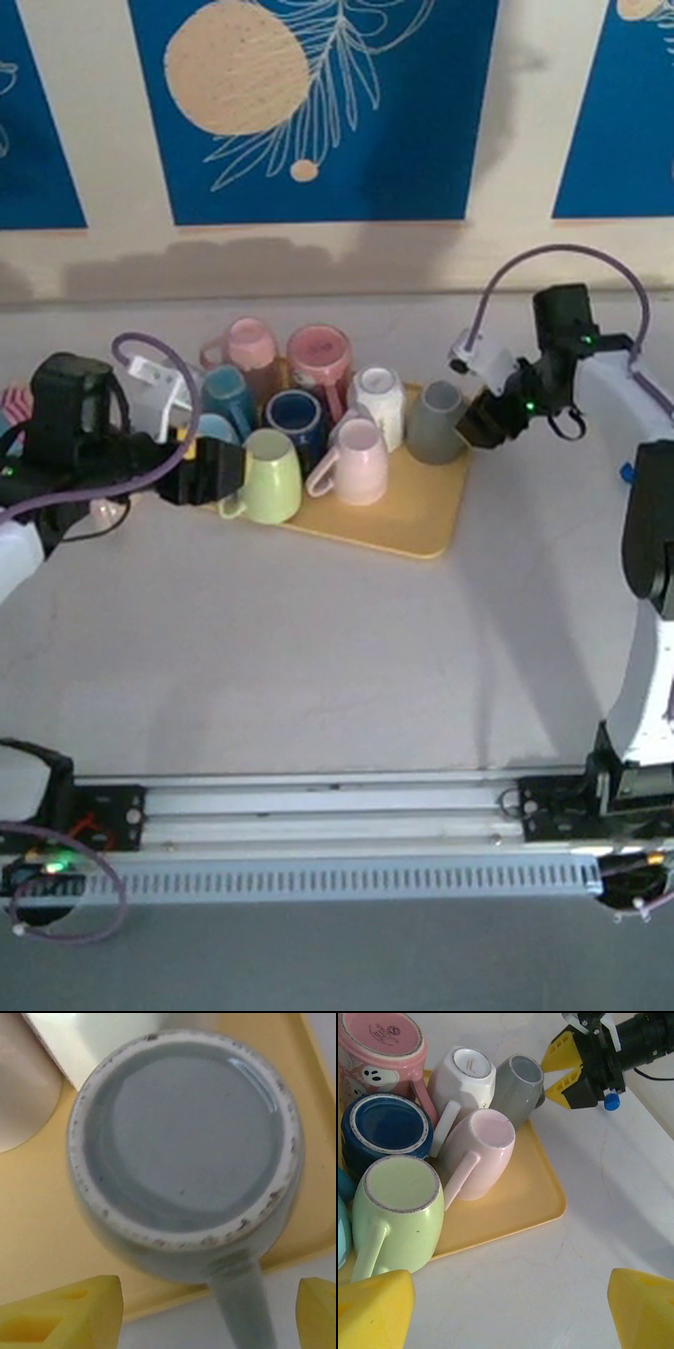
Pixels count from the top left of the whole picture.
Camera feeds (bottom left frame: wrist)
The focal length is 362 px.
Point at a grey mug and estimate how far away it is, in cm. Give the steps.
Pixel: (184, 1155)
Opposite edges: (71, 1175), (292, 1207)
Size in the image = √((292 − 71)² + (1207 − 1175)²) = 223 px
Actual size ≈ 5.0 cm
Depth = focal length × actual size ÷ size in the image = 362 × 5.0 ÷ 223 = 8.1 cm
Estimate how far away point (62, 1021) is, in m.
0.115
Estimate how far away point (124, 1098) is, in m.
0.083
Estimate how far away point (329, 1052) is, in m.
0.197
